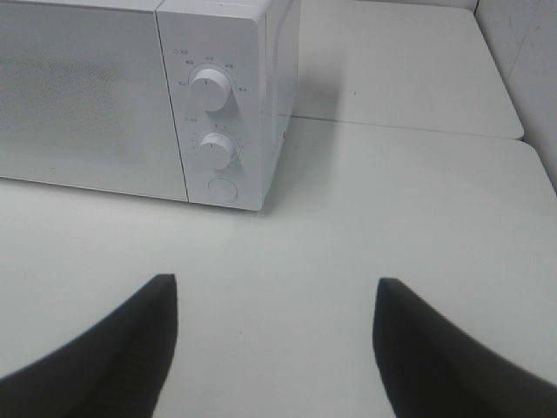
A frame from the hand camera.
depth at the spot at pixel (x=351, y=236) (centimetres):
34.1
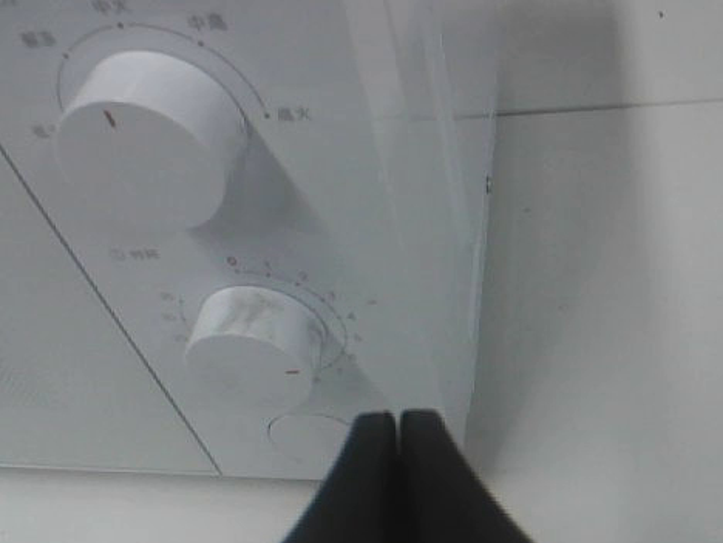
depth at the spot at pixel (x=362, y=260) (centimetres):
19.0
